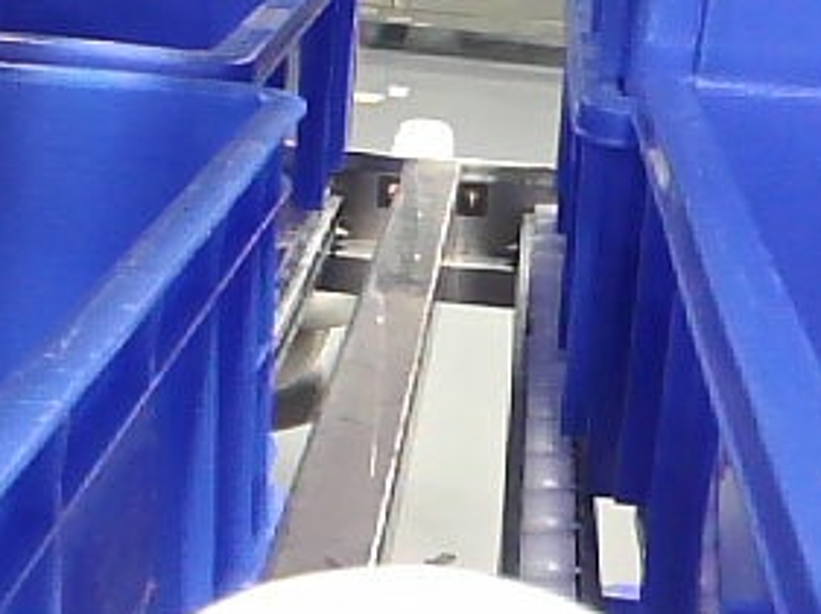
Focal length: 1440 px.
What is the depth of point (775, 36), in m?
0.53
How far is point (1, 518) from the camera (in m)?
0.25
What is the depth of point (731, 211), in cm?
36.7
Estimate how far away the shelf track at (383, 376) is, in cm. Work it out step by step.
Actual span: about 3.8 cm
Endpoints: (338, 363), (417, 386)
Span in the image = sqrt((417 - 338)^2 + (386 - 363)^2) = 82 px
Depth = focal length * actual span / span in the image = 1440 * 3.8 / 82 = 66.7 cm
